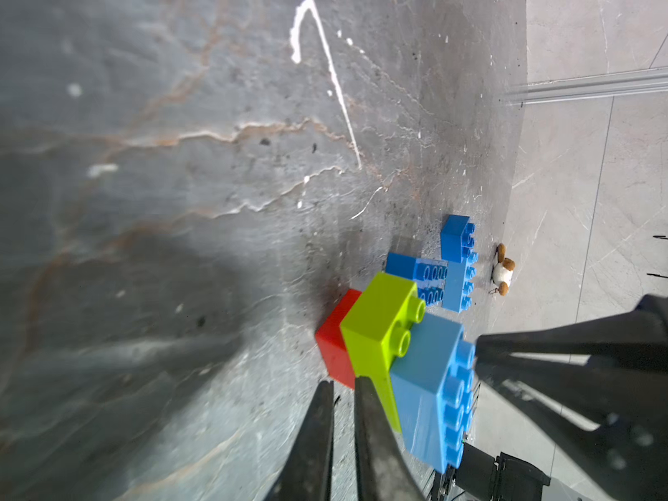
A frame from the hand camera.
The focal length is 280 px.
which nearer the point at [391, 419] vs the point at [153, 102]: the point at [153, 102]
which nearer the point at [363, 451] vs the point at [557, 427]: the point at [363, 451]
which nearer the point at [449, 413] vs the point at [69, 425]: the point at [69, 425]
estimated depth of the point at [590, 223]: 0.634m
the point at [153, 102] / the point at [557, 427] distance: 0.196m
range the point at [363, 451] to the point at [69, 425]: 0.066m
